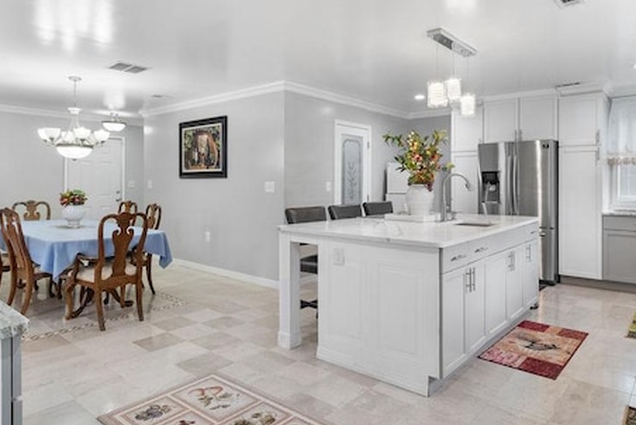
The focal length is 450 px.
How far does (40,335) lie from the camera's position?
3591 millimetres

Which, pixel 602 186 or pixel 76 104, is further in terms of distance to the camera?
pixel 76 104

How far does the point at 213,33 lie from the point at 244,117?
2111 mm

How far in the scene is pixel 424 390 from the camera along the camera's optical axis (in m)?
2.60

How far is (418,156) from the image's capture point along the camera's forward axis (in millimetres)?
3478

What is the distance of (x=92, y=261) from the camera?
4238 millimetres

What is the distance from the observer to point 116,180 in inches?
317

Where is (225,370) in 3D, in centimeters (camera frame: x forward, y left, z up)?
(295, 59, -101)

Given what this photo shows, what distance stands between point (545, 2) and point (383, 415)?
8.71 ft

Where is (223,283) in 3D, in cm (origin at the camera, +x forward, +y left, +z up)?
(548, 114, -85)

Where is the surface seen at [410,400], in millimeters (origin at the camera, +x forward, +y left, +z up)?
(2552, -513, -1039)

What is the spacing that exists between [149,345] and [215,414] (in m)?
1.23

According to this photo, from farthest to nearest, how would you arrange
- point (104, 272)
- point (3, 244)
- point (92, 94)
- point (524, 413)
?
point (92, 94) > point (3, 244) > point (104, 272) > point (524, 413)

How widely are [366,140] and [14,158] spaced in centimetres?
532

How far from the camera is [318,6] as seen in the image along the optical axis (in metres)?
2.90

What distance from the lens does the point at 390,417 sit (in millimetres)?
2378

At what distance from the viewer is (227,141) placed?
5.76 metres

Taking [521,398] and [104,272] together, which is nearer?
[521,398]

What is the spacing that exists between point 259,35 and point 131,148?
5.57 m

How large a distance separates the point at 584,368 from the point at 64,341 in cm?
371

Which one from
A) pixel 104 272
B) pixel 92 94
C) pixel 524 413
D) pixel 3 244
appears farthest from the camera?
pixel 92 94

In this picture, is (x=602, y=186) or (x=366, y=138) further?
(x=366, y=138)

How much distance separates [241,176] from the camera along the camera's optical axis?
561 centimetres
